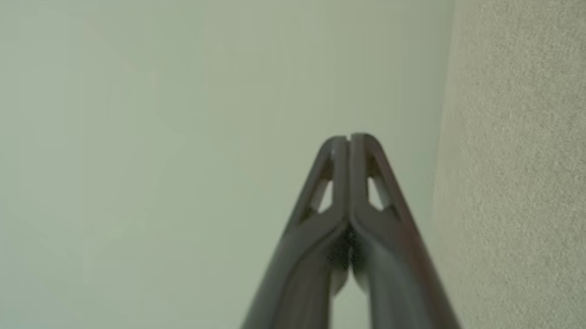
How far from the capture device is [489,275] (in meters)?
0.360

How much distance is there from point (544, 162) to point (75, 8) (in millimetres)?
686

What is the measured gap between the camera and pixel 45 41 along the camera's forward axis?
2.443 feet

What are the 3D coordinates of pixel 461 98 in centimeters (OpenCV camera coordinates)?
(14.5, -5.6, 40.4)

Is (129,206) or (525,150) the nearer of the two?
(525,150)

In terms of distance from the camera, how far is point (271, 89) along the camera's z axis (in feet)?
2.642

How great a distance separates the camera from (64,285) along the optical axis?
1054 millimetres

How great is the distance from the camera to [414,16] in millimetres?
731

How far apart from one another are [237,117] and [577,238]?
25.73 inches

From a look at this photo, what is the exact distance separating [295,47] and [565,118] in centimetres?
57.1

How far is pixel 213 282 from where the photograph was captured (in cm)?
106.4

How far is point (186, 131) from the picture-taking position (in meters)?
0.844

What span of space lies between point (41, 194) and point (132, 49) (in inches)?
13.64

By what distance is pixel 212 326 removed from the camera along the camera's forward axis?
114.9 cm

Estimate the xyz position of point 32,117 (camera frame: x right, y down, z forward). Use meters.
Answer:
(-0.423, -0.079, 0.822)

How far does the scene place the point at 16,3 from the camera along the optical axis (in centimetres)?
71.0

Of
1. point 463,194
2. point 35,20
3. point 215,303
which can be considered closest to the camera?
point 463,194

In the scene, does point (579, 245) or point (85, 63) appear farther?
point (85, 63)

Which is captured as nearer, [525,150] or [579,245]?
[579,245]

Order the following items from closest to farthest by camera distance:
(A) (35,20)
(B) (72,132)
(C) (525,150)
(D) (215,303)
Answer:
1. (C) (525,150)
2. (A) (35,20)
3. (B) (72,132)
4. (D) (215,303)

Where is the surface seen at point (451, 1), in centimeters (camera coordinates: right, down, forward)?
(24.7, -25.3, 71.6)

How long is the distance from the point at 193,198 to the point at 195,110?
190 mm

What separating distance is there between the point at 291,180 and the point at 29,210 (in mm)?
483
